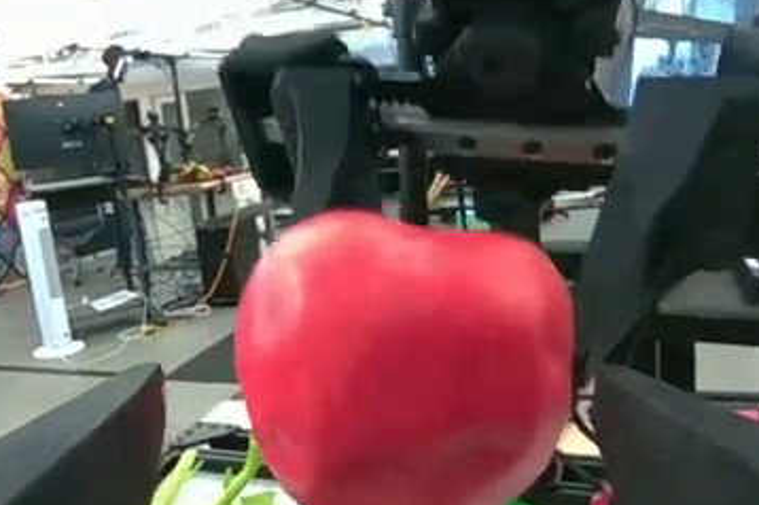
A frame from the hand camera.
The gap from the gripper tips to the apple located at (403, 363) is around 14 mm.
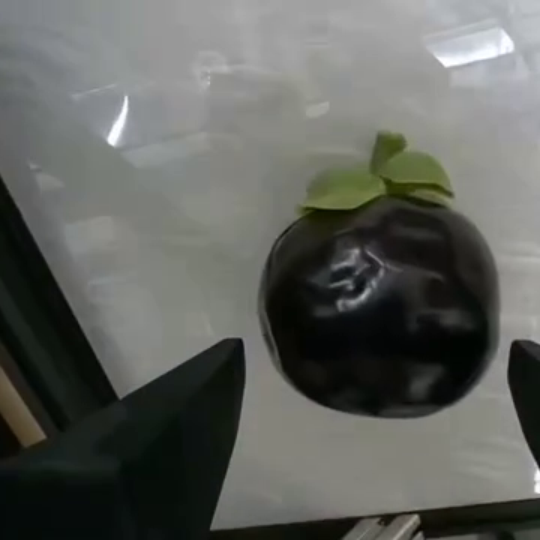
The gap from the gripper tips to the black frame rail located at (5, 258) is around 137 mm.
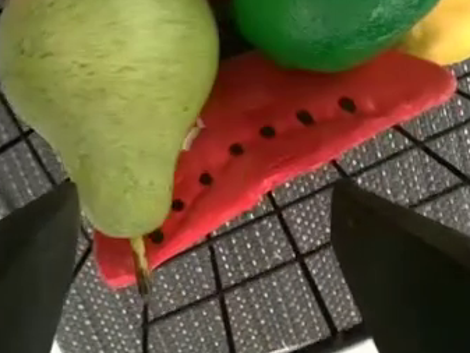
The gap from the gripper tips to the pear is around 46 mm.
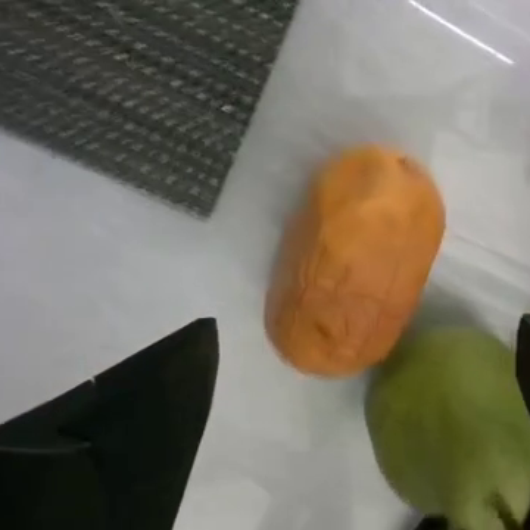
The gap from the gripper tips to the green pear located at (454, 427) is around 77 mm.
